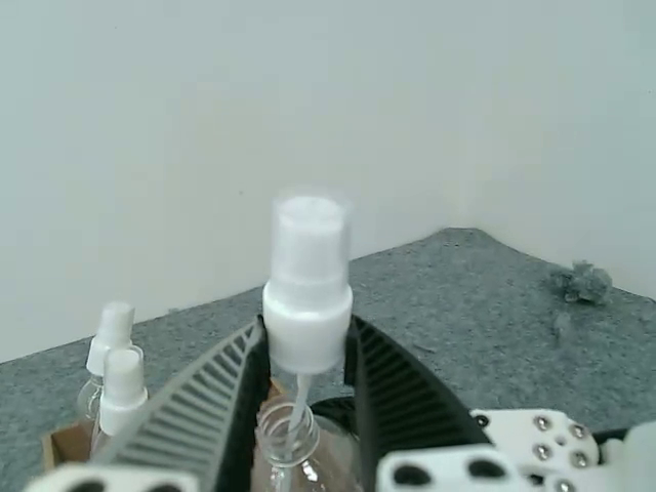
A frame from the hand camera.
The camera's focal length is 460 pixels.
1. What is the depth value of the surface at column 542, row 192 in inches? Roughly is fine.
28in.
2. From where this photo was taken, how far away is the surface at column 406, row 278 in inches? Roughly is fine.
25in.
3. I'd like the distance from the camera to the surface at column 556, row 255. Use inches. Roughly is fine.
28in.
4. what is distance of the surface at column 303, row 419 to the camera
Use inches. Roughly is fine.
7in.
